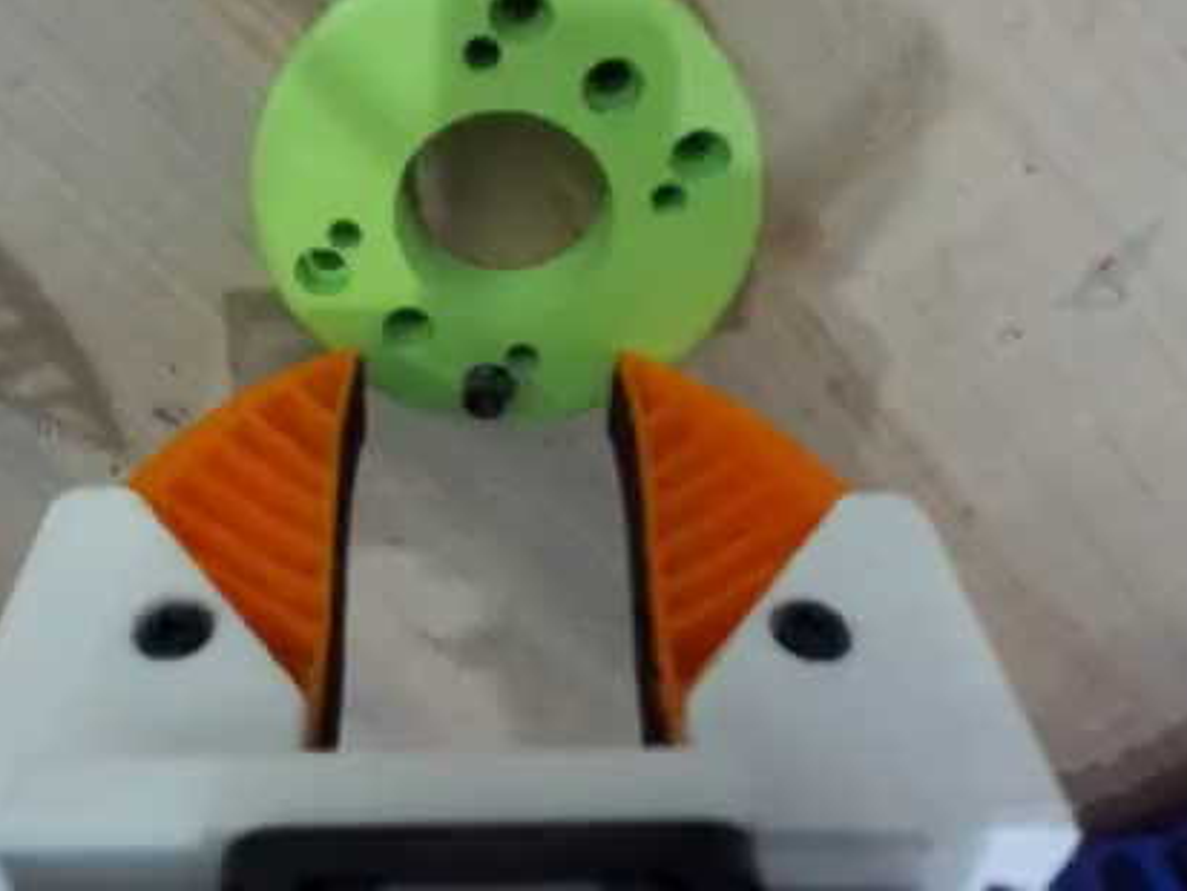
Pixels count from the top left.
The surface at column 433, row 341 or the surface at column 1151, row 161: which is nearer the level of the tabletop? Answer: surface at column 1151, row 161
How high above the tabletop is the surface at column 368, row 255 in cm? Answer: 4.2
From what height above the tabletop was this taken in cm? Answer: 19.1
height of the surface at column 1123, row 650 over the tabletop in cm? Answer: 0.0
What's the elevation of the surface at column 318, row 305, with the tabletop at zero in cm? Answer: 4.2
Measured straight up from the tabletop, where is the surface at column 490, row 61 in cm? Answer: 3.9
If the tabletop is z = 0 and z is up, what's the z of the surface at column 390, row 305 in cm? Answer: 4.2
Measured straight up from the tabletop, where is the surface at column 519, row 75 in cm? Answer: 4.0
